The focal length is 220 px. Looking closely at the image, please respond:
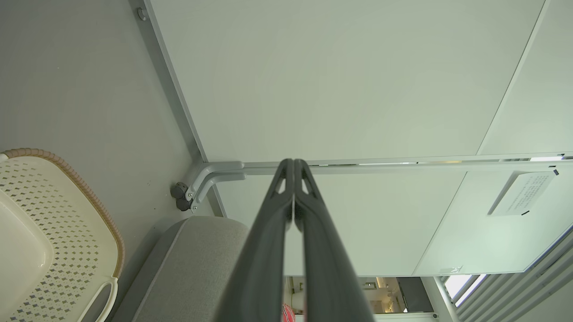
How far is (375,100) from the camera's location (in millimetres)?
762

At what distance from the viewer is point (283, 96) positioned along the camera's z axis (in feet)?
2.531

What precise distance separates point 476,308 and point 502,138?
143.58 inches

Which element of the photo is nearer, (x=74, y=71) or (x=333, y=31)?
(x=74, y=71)

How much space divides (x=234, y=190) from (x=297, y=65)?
2.171 ft

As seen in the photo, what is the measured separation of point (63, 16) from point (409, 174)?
1.221 m

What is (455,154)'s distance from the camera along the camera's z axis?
2.888ft

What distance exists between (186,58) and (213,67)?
91mm

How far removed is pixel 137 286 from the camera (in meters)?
0.555

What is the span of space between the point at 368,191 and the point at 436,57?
23.90 inches

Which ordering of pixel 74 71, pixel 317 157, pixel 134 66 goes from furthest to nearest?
pixel 317 157, pixel 134 66, pixel 74 71

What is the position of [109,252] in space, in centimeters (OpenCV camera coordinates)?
(-35.0, 19.4, 41.4)

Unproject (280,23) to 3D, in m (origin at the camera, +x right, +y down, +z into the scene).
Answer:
(-0.019, -0.384, 0.635)

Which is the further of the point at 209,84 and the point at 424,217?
the point at 424,217

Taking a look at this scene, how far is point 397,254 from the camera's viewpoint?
1.352 meters

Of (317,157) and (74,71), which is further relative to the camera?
(317,157)

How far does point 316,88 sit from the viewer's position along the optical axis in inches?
29.49

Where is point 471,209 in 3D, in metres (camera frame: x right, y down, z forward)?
(0.932, 0.276, 1.079)

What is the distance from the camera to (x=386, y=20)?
0.611 metres

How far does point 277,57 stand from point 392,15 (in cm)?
35.0

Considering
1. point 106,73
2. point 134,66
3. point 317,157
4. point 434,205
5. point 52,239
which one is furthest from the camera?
point 434,205

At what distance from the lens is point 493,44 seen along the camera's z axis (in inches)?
24.60

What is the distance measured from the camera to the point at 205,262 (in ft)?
1.931
